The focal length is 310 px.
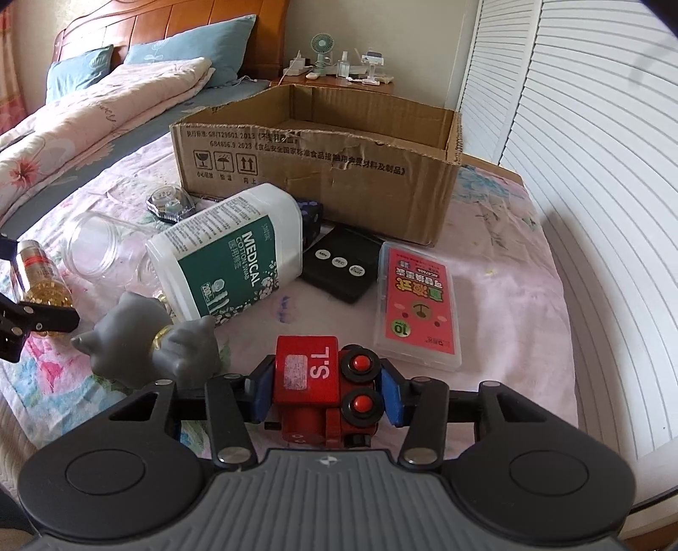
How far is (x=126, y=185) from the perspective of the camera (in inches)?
12.17

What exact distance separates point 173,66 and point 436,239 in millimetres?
1263

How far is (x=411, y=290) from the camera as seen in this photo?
0.650ft

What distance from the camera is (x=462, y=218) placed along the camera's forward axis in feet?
0.96

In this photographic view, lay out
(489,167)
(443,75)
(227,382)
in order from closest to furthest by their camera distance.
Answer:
(227,382) → (489,167) → (443,75)

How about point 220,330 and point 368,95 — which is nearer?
point 220,330

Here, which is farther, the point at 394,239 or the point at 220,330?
the point at 394,239

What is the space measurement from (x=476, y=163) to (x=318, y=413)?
44.5cm

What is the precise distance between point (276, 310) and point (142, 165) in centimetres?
32.0

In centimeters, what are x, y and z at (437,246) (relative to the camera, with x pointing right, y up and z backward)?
(9.1, 3.6, -25.4)

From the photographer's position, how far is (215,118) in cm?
29.1

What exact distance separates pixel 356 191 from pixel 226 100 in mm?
966

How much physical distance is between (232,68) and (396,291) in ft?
4.25

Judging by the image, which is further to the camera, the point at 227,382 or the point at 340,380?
the point at 340,380

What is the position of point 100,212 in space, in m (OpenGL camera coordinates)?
(-0.249, 0.085, -0.273)

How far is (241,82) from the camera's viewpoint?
1090mm

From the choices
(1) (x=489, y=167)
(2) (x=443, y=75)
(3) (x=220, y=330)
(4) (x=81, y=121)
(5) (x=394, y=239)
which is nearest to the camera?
(3) (x=220, y=330)

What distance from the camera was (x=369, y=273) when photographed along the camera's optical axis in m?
0.22

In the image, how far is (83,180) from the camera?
1.635ft

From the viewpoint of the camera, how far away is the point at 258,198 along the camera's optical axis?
0.17 meters

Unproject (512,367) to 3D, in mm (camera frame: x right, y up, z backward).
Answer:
(116, -49, -173)

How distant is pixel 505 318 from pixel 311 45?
4.586ft

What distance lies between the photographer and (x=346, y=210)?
245 millimetres
